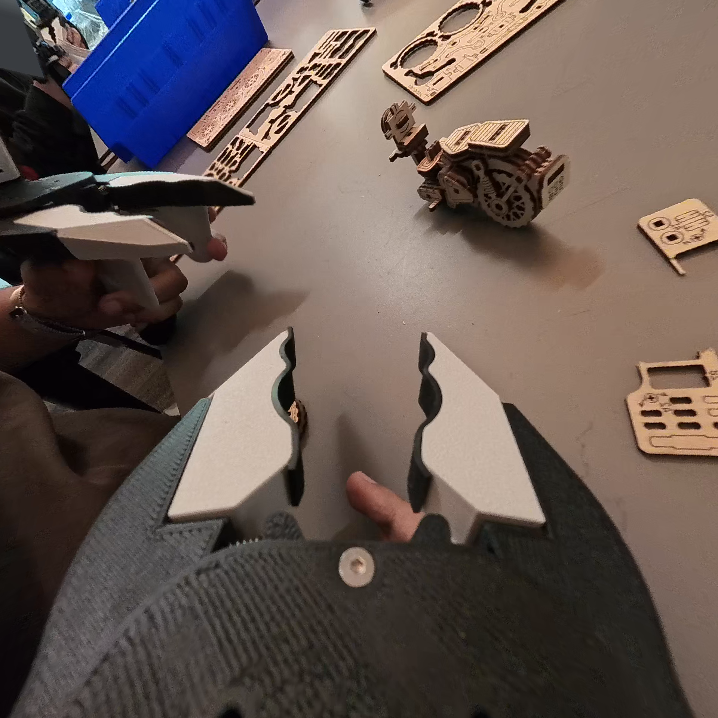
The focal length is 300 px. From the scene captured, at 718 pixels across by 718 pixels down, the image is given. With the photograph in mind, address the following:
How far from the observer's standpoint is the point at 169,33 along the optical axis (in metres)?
0.38

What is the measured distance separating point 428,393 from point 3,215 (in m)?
0.25

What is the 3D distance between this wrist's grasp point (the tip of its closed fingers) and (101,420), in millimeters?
243

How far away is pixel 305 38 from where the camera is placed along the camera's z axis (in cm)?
39.3

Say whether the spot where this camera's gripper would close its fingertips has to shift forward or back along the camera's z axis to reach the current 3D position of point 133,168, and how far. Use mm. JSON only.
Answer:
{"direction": "forward", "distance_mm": 358}

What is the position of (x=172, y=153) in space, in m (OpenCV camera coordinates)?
(-0.280, -0.309, 0.453)

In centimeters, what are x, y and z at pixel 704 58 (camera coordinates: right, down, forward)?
(17.8, -15.5, 15.5)

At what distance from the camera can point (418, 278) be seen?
0.18m

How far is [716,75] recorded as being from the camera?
14.9cm

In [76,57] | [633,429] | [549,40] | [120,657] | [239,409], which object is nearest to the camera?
[120,657]

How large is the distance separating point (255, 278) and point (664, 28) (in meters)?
0.30

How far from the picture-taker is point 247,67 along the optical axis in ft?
1.41

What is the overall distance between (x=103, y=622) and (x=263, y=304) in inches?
8.21

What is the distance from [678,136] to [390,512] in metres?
0.22

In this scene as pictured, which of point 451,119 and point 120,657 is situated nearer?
point 120,657

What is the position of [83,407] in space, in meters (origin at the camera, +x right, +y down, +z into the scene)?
(-0.334, 0.059, 0.365)

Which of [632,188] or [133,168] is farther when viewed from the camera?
[133,168]

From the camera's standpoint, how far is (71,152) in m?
0.74

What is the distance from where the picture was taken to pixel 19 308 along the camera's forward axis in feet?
0.80

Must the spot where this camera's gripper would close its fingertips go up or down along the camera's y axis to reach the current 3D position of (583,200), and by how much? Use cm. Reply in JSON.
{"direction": "up", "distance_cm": 6.8}

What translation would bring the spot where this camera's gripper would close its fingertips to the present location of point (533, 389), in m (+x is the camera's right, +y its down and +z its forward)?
(0.077, 0.028, -0.019)

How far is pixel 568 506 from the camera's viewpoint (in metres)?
0.06

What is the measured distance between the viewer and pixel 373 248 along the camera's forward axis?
20.6 cm

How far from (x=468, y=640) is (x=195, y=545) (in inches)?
1.90

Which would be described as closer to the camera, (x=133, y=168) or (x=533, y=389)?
(x=533, y=389)

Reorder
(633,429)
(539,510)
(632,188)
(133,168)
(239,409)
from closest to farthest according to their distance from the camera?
(539,510) → (239,409) → (633,429) → (632,188) → (133,168)

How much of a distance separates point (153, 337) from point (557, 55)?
370 millimetres
